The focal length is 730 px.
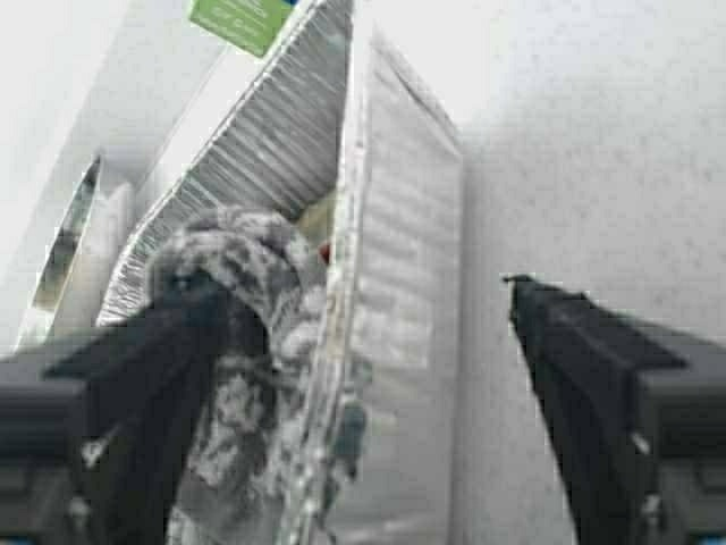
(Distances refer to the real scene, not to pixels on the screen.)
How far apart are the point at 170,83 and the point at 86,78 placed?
73 millimetres

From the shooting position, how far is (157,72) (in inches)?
24.43

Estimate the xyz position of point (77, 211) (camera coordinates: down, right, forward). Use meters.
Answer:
(-0.041, -0.316, 0.728)

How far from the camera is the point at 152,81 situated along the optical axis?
2.069 feet

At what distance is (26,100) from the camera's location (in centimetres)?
67.0

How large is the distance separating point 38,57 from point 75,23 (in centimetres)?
7.0

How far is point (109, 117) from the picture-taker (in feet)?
2.213

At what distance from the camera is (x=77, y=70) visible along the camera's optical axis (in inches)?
24.56

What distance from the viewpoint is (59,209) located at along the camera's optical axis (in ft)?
2.642

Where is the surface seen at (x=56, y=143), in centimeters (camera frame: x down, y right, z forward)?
(-10.6, -32.8, 70.6)

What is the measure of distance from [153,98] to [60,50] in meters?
0.083

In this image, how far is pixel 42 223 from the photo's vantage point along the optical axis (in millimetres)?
835

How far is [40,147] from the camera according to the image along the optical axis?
0.713 m

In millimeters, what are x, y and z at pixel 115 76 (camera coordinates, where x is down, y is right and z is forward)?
(-152, -240, 627)

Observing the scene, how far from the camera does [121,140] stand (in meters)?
0.703

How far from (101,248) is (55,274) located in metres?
0.118
